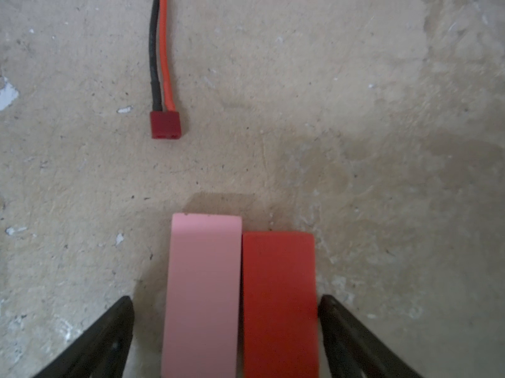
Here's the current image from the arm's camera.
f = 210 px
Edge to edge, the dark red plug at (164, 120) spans 0.5 inches.
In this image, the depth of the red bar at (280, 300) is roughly 3.4 inches.
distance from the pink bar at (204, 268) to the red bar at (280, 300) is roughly 1.3 inches
